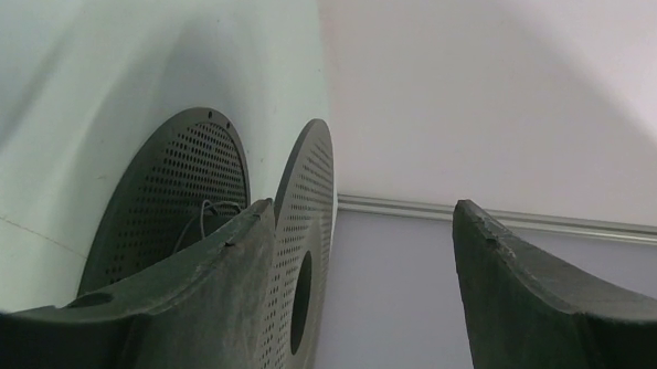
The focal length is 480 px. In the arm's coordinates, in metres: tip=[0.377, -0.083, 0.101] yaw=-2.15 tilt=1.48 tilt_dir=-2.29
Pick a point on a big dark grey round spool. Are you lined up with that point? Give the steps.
Big dark grey round spool: at (186, 169)
Spot straight below the gripper: (62, 187)
Error right in the image ≈ 0.045 m
Error up in the image ≈ -0.066 m (measured parallel to the ground, though from here the point appears above the landing spot)
Image right, in the arm's axes = (cos(yaw), sin(yaw)) = (cos(-2.15), sin(-2.15)) = (-0.547, -0.837)
Image up, in the arm's axes = (-sin(yaw), cos(yaw)) = (0.837, -0.547)
Move = error right * image right + error up * image up = 0.045 * (-0.547, -0.837) + (-0.066) * (0.837, -0.547) = (-0.080, -0.002) m
Goal = tip + move = (0.377, -0.083) + (-0.080, -0.002) = (0.297, -0.085) m
Length of the move = sqrt((-0.080)^2 + (-0.002)^2) = 0.080 m
Lined up (within 0.02 m)? 0.080 >= 0.02, so no
